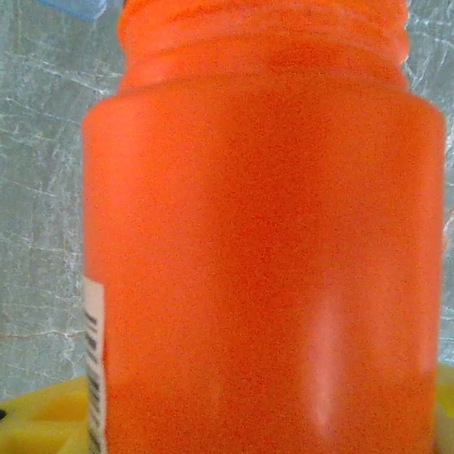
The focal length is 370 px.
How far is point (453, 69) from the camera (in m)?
0.096
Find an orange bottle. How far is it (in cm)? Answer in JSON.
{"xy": [264, 155], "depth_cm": 4.4}
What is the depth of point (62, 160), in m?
0.110
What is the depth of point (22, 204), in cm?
11.7
